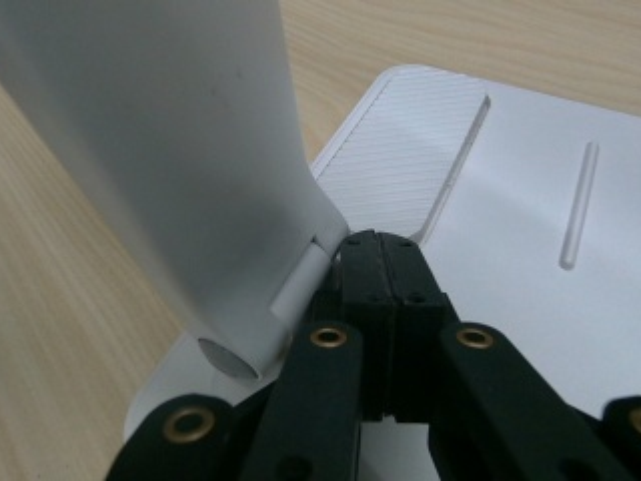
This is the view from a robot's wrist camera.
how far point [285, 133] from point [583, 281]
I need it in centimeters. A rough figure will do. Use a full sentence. From point [285, 133] to point [583, 281] it is 9 centimeters.
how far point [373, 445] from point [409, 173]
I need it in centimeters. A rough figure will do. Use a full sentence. From point [373, 445] to point [409, 173] it is 10 centimeters.
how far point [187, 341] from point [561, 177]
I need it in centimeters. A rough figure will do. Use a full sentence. From point [187, 341] to point [561, 177] it is 14 centimeters.
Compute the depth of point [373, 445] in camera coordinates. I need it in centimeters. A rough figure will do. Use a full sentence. The camera is separated from point [373, 445] by 9 centimeters.
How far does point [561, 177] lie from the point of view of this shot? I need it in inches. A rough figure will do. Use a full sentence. From the lens, point [561, 177] is about 6 inches away.
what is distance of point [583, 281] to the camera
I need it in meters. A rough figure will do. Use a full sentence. Relative to the camera, point [583, 281] sits at a depth of 0.11 meters.
